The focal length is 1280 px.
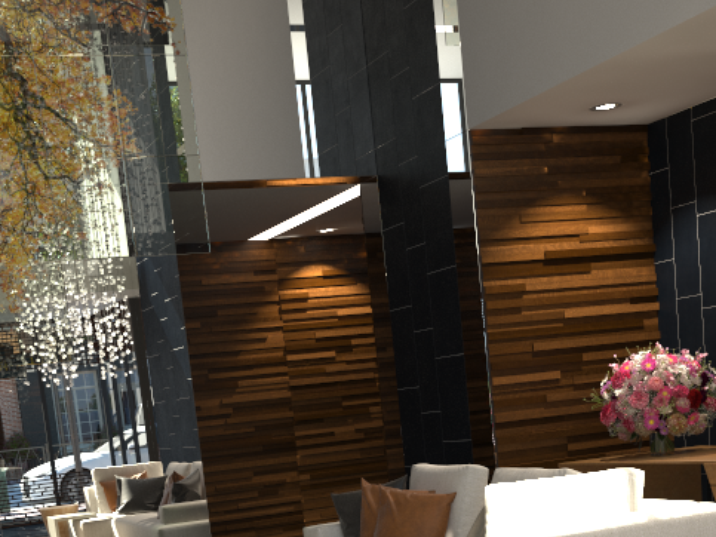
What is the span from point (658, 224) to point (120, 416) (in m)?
3.74

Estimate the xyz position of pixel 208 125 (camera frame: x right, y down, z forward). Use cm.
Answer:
(-100, -91, 910)

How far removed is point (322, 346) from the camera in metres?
12.3

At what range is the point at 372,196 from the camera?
9635 millimetres

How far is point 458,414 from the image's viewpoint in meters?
8.55

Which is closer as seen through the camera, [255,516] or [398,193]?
[398,193]

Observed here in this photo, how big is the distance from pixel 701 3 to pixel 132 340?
165 inches

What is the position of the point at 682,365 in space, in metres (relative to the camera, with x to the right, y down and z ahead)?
(1.88, 0.56, 7.55)

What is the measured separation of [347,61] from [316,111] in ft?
1.40

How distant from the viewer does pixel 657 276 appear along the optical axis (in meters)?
8.70

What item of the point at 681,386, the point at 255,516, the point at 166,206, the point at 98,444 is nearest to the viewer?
the point at 681,386

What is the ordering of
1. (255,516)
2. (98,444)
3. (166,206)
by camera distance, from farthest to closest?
1. (255,516)
2. (98,444)
3. (166,206)

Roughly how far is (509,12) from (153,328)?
9.79 ft

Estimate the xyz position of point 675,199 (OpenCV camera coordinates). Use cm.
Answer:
(201, -41, 853)

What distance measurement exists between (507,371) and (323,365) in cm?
433

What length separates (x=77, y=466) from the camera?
332 inches

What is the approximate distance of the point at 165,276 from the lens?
884 cm

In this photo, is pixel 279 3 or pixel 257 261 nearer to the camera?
pixel 279 3

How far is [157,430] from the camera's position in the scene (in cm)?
867

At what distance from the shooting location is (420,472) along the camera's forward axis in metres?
7.08

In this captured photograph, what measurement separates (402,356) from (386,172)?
4.13 ft

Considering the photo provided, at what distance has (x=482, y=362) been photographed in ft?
27.0

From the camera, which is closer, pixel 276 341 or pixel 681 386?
pixel 681 386
